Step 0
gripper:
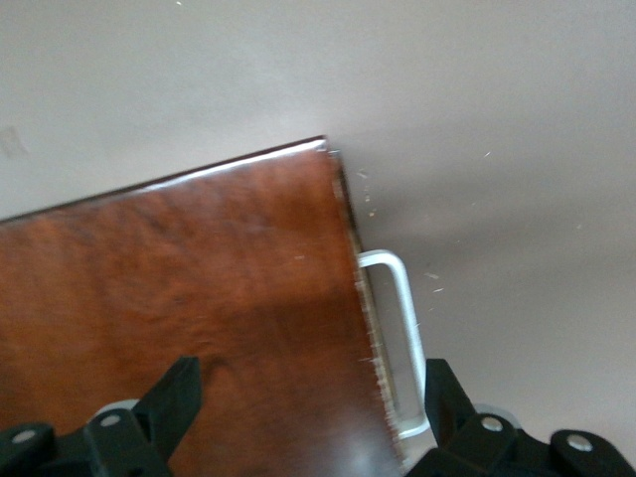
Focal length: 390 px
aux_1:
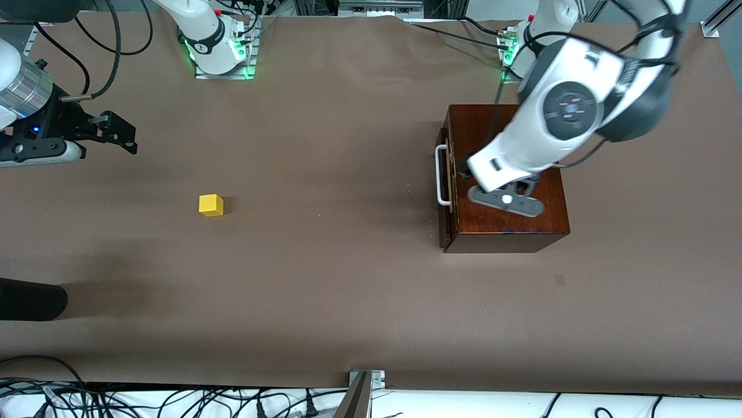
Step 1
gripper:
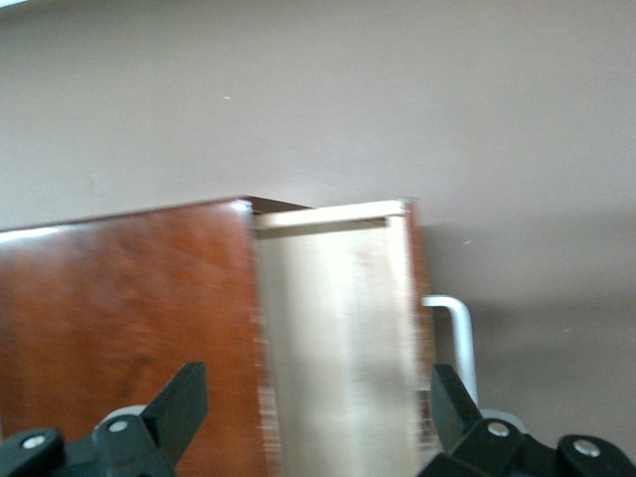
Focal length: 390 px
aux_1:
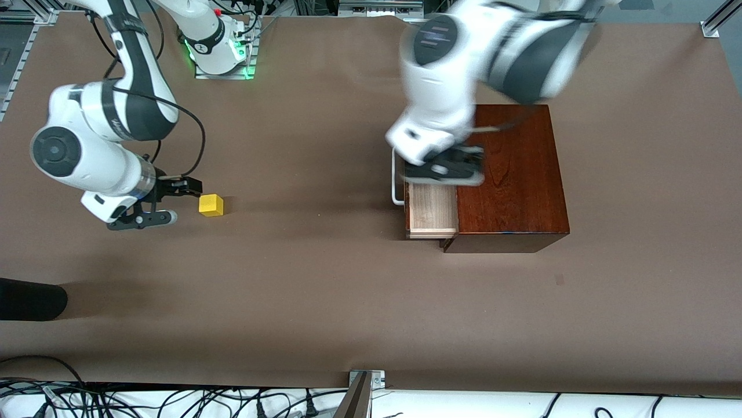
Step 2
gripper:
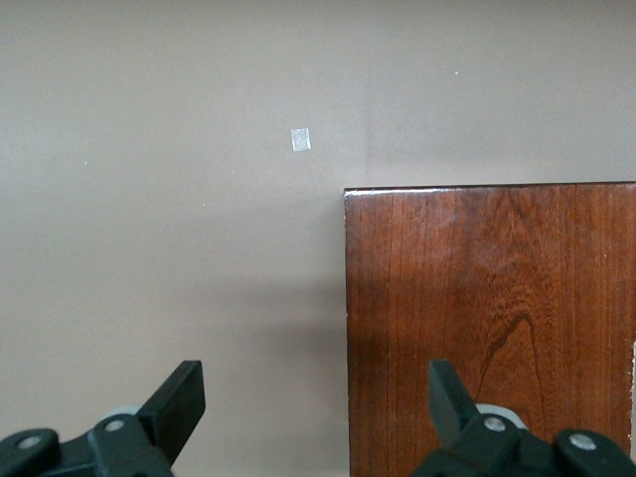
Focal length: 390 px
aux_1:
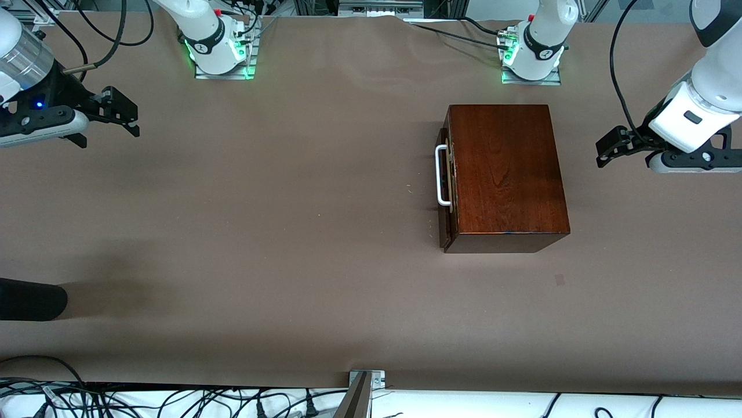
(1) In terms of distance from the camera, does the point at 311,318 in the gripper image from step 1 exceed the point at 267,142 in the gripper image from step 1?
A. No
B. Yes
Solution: A
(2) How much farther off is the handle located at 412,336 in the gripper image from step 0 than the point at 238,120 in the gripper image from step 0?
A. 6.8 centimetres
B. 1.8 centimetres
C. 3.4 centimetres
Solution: A
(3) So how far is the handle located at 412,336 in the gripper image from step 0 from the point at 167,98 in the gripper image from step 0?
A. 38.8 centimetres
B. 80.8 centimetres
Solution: A
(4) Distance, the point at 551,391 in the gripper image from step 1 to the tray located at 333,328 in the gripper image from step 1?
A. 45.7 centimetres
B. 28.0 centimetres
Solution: B
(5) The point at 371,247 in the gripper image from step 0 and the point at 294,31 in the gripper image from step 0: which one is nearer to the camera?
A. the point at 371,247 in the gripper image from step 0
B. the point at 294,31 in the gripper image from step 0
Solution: B
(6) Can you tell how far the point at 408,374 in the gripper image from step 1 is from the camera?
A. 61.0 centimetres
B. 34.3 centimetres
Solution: B
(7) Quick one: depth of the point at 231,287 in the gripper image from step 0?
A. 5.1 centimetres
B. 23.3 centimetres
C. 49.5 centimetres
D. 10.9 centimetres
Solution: B
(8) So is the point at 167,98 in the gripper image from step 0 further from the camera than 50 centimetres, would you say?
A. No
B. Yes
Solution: A
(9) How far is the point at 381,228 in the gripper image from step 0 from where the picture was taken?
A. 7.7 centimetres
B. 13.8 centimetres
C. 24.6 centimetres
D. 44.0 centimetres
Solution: D
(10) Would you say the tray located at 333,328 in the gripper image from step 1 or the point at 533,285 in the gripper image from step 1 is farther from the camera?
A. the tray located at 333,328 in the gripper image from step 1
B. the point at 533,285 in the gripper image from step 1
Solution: B
